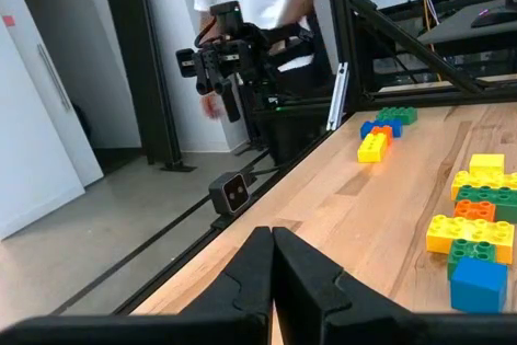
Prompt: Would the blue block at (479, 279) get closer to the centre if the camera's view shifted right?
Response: yes

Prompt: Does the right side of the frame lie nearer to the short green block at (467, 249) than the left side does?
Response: yes

